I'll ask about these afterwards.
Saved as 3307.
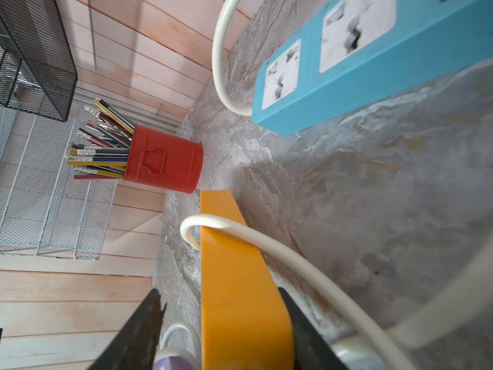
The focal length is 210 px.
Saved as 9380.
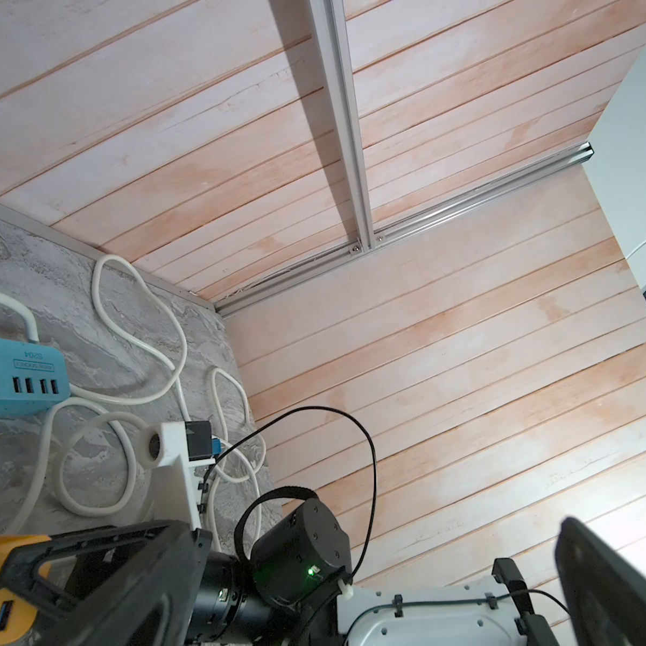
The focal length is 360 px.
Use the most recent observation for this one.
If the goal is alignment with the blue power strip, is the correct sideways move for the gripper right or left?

left

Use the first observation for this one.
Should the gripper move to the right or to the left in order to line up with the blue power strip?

right

